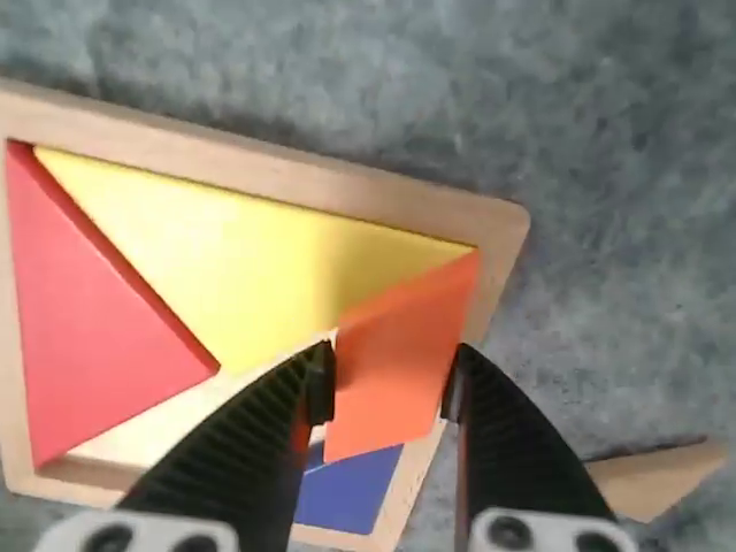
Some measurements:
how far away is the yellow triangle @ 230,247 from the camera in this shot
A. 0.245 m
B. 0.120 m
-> B.
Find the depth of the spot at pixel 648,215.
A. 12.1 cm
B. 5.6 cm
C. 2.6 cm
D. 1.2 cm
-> A.
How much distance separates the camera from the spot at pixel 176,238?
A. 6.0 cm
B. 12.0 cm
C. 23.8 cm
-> B.
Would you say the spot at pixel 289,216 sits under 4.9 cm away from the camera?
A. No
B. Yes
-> A.
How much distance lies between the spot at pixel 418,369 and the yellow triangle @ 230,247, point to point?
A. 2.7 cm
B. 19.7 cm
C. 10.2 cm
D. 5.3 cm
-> D.
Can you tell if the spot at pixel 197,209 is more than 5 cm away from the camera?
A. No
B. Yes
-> B.
